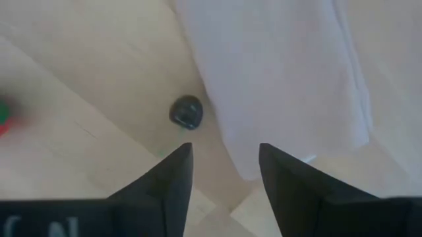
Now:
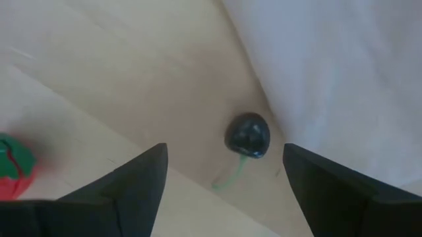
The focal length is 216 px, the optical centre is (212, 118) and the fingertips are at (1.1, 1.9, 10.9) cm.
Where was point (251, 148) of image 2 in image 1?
[188, 122]
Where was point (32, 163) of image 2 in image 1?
[6, 116]
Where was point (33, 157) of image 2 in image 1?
[8, 111]
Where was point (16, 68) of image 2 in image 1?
[7, 39]
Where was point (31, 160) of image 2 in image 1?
[7, 114]
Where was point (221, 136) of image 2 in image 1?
[167, 110]
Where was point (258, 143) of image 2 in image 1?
[193, 118]
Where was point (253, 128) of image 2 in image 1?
[190, 107]
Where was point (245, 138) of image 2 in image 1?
[184, 114]
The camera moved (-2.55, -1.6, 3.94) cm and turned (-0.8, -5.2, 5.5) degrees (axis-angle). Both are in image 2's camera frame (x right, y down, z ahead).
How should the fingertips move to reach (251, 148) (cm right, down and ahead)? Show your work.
In image 1: (188, 122)
Lens distortion: small
With the camera's turn undone = (188, 122) rotated by (0.8, 5.2, -5.5) degrees = (208, 120)
Shift in x = 208 − 251 = -43 px
Pixels from centre = 208 − 212 = -4 px
Depth = (focal length × move right − pixels from centre × move ahead) ÷ shift = (216 × (-2.55) − (-4) × 3.94) ÷ (-43) = (-550.8 − (-15.76)) ÷ (-43) = -535.04 ÷ (-43) = 12.4 cm
Right of the camera = (x − centre x) × depth ÷ focal length = (251 − 212) × 12.4 ÷ 216 = 2.2 cm
Down from the camera = (y − centre y) × depth ÷ focal length = (148 − 118) × 12.4 ÷ 216 = 1.7 cm
Offset = (right, down, depth) − fingertips = (2.2, 1.7, 12.4) − (1.1, 1.9, 10.9) = (1.1, -0.2, 1.5) cm
Between the fingers? maybe
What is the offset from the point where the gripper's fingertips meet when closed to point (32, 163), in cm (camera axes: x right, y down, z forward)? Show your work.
In image 1: (6, 116)
Lens distortion: small
With the camera's turn undone = (6, 116) rotated by (0.8, 5.2, -5.5) degrees = (41, 131)
Shift in y = 131 − 163 = -32 px
Pixels from centre = 131 − 118 = 13 px
Depth = (focal length × move down − pixels from centre × move ahead) ÷ shift = (216 × (-1.6) − 13 × 3.94) ÷ (-32) = (-345.6 − 51.22) ÷ (-32) = -396.82 ÷ (-32) = 12.4 cm
Right of the camera ≈ -10.5 cm
Down from the camera ≈ 2.6 cm
Offset = (right, down, depth) − fingertips = (-10.5, 2.6, 12.4) − (1.1, 1.9, 10.9) = (-11.6, 0.7, 1.5) cm
Between the fingers? no
